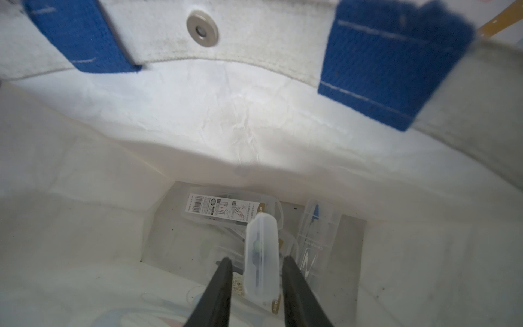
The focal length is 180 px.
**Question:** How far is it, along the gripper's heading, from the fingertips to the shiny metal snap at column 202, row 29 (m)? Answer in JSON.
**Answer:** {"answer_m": 0.036}

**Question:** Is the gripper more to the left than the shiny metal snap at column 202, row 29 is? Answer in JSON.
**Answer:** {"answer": false}

